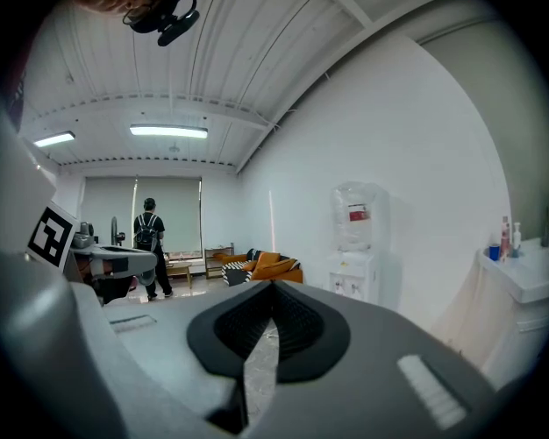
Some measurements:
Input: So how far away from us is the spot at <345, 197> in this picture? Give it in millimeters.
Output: 835 millimeters
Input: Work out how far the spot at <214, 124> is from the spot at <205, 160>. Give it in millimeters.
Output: 1383 millimeters
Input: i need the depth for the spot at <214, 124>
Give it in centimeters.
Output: 191.5 centimeters
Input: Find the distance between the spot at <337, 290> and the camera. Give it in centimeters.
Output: 81.9 centimeters
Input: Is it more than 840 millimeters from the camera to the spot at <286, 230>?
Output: Yes
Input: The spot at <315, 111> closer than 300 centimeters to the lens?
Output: Yes
